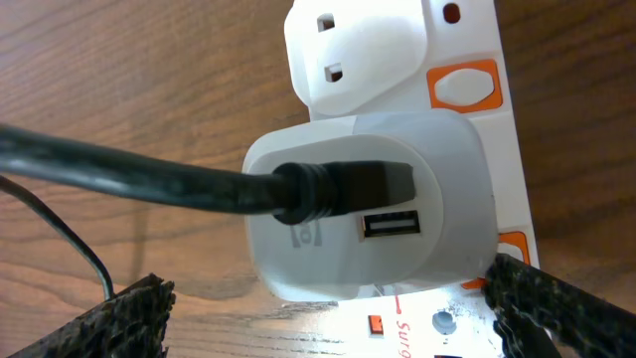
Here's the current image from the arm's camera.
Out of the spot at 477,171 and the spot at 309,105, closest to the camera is the spot at 477,171.
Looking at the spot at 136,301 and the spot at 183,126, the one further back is the spot at 183,126.
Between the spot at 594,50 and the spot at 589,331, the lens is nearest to the spot at 589,331.
